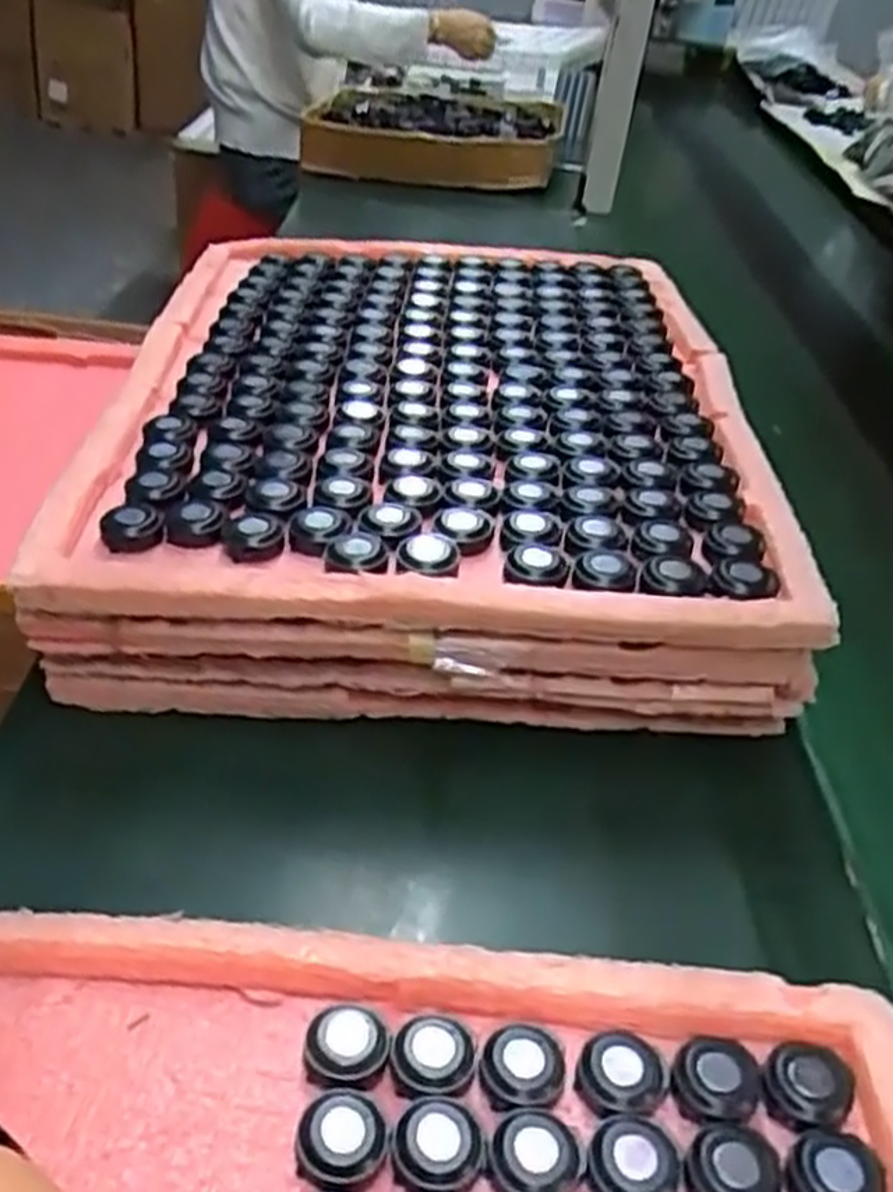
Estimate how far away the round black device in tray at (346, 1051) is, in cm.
35.5
